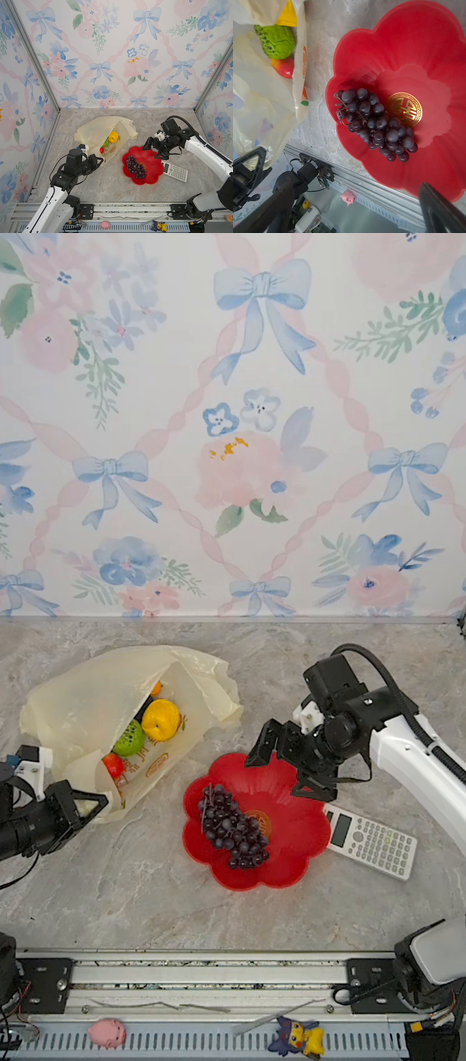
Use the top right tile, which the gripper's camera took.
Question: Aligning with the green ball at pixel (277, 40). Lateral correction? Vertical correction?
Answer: 15.4 centimeters to the left, then 9.1 centimeters up

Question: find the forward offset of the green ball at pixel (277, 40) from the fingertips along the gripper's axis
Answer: 24.1 centimeters

